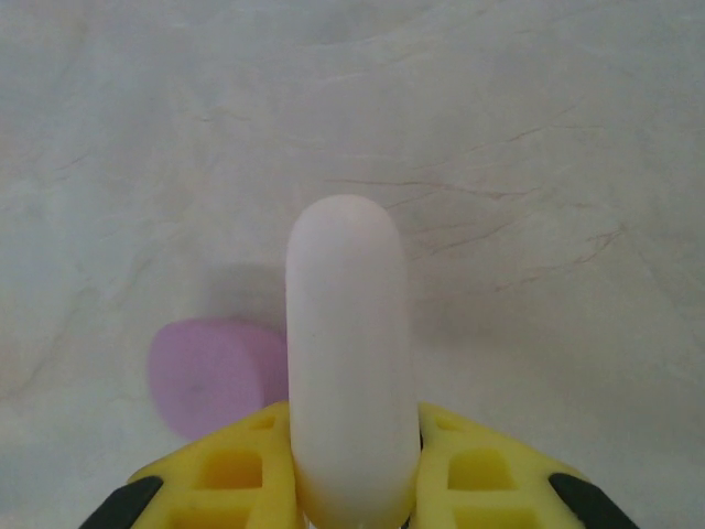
hey which is further back, the white pebble-shaped charging case near (344, 353) or the closed pink case near (209, 373)
The closed pink case.
How far apart, point to point, are the closed pink case near (209, 373) and the surface at (456, 470) in m?
0.088 m.
Distance, the surface at (400, 313) to the white pebble-shaped charging case near (344, 353) in m?
0.012 m.
